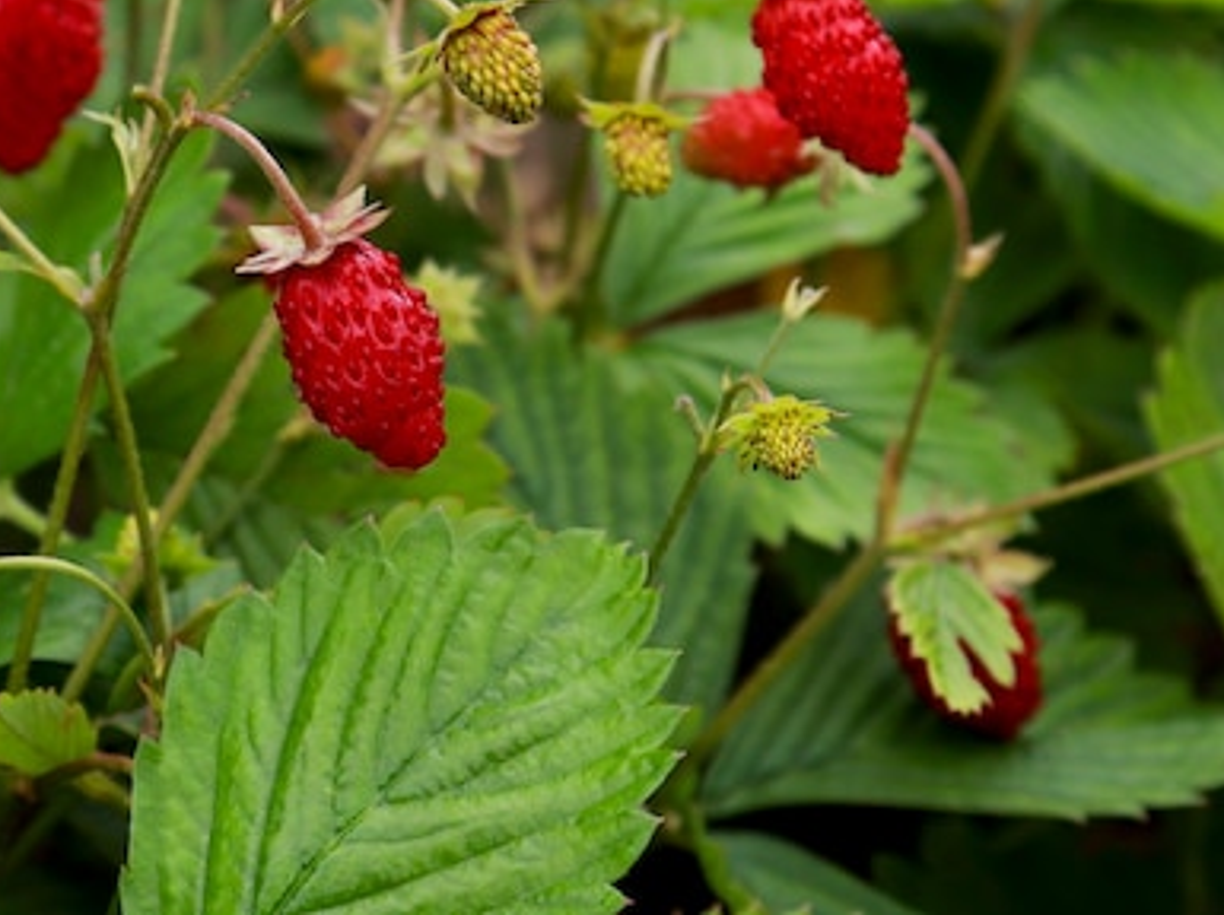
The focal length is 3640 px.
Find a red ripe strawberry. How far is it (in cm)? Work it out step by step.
Location: (357, 335)
Endpoints: (290, 227), (418, 468)
Apparent size = √((418 − 290)² + (468 − 227)²) = 273 px
Physical size ≈ 1.7 cm
Depth = focal length × physical size / apparent size = 3640 × 1.7 / 273 = 22.7 cm
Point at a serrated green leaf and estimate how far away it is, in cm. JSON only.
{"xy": [971, 773], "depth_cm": 28.1}
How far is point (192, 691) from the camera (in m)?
0.231
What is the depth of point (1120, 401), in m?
0.340
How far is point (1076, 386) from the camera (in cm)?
34.2
